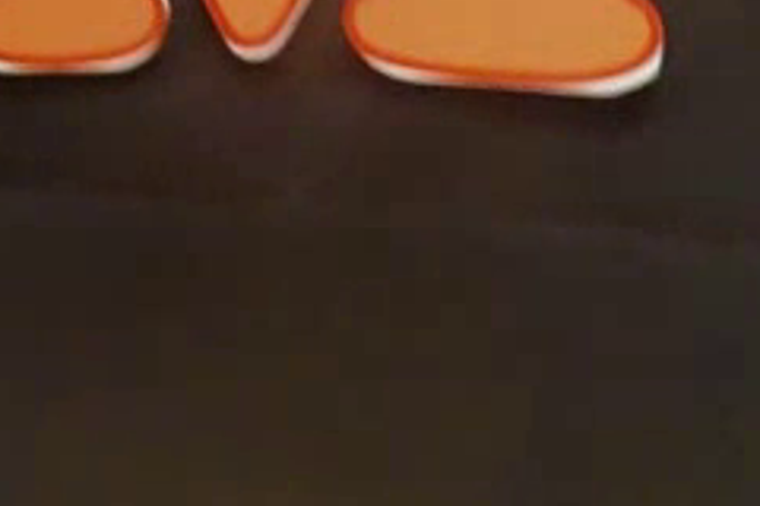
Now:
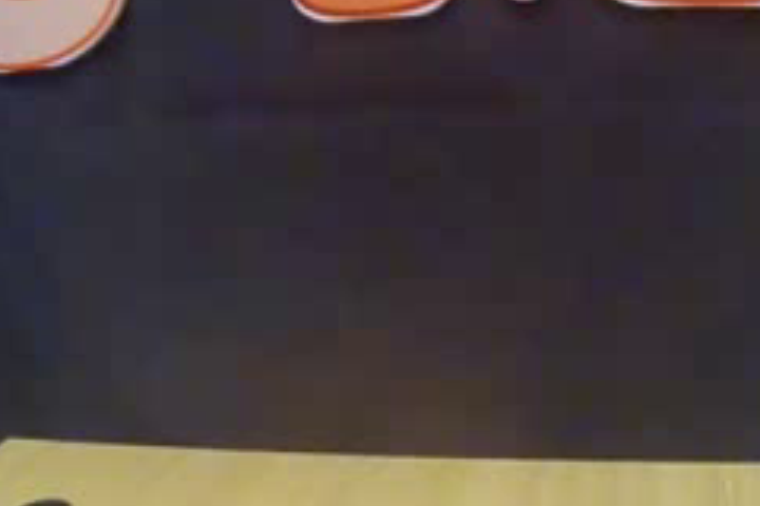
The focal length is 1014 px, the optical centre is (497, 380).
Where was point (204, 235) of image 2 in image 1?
out of view
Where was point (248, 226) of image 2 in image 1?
out of view
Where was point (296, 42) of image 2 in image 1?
out of view
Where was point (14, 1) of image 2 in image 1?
out of view
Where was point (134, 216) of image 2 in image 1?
out of view
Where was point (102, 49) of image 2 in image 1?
out of view
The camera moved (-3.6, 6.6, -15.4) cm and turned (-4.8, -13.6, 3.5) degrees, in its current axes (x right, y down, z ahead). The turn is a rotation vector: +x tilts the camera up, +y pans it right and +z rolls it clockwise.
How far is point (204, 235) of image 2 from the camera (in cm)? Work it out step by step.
In image 1: out of view, so can't triangulate
Depth ≈ 73.3 cm
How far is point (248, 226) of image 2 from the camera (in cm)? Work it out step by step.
In image 1: out of view, so can't triangulate
Depth ≈ 72.2 cm
